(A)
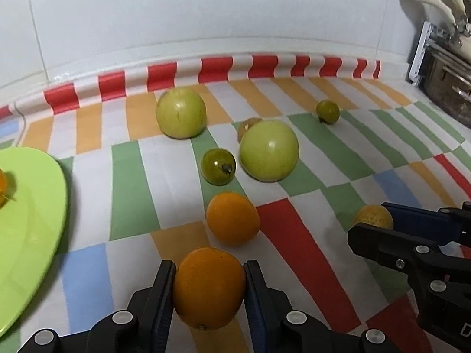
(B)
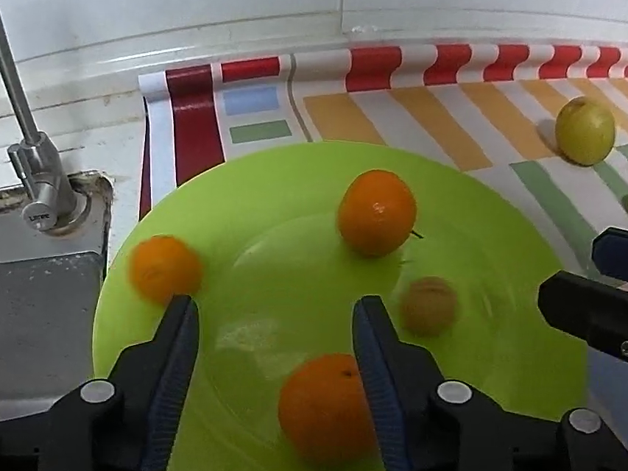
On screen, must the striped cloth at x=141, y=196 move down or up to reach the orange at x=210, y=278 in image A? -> down
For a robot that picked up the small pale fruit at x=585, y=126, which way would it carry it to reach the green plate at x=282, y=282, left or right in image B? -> left
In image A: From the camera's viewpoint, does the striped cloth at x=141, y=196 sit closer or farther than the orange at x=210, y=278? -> farther
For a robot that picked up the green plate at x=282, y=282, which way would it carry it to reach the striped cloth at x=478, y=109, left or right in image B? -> right
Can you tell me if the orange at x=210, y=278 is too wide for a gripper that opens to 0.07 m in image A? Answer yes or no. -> no
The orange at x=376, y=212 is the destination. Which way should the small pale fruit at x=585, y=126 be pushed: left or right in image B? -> left
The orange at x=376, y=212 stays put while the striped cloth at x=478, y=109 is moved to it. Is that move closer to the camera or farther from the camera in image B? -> closer
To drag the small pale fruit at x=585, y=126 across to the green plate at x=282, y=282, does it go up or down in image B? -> down
